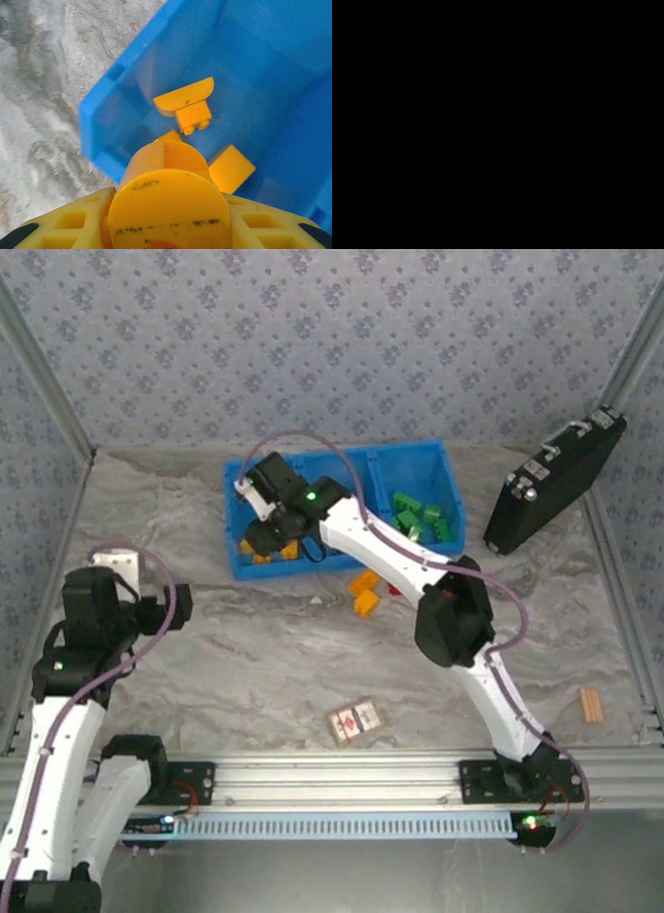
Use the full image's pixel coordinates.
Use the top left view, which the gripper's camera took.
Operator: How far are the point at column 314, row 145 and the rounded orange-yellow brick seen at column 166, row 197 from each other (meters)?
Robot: About 0.131 m.
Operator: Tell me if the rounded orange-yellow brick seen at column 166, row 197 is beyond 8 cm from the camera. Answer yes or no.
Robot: no
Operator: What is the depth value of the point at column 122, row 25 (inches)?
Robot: 10.0 in, roughly.
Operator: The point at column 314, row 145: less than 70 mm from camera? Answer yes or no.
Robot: no
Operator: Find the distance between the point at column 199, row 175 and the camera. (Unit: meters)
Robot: I'd estimate 0.062 m.
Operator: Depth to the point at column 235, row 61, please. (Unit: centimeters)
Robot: 23.8 cm, roughly.
